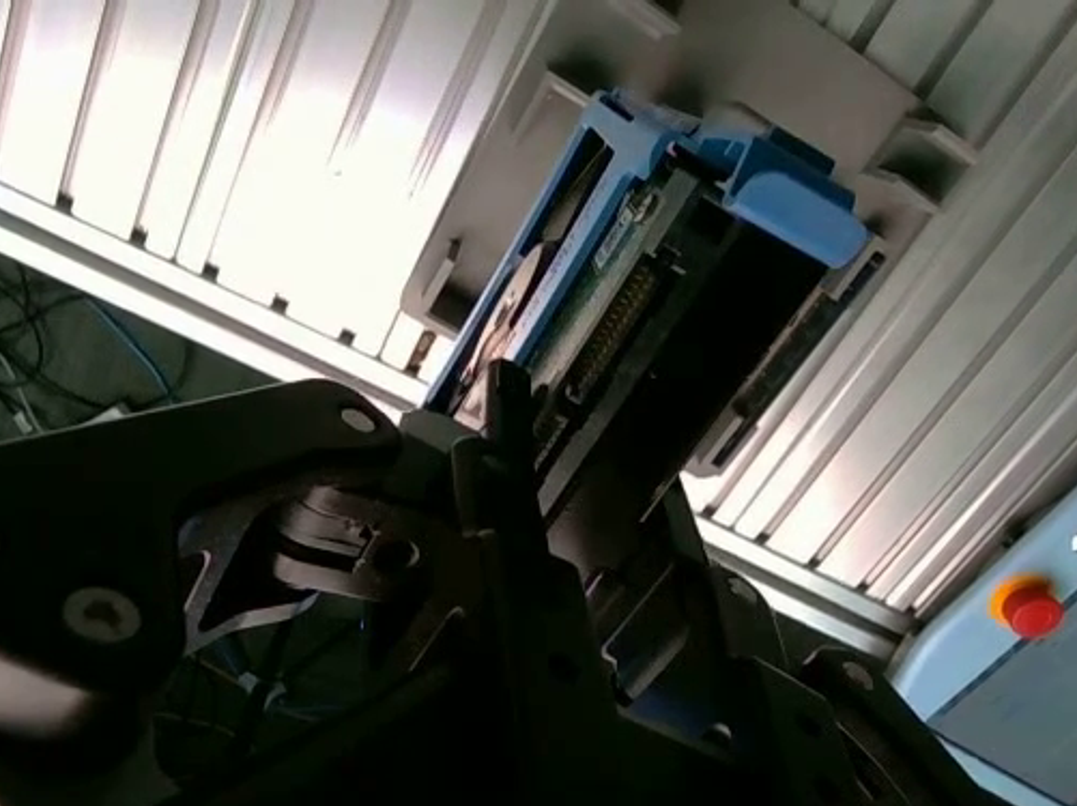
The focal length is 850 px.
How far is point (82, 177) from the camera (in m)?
0.432
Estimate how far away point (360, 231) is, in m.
0.443
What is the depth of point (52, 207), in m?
0.439
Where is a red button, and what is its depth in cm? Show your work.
Location: (1035, 611)
Edge pixels: (1015, 589), (1049, 633)
Size in the image = √((1049 − 1015)² + (633 − 589)²) = 56 px
Actual size ≈ 3.1 cm
Distance from the camera = focal length × actual size ÷ size in the image = 850 × 3.1 ÷ 56 = 47.1 cm
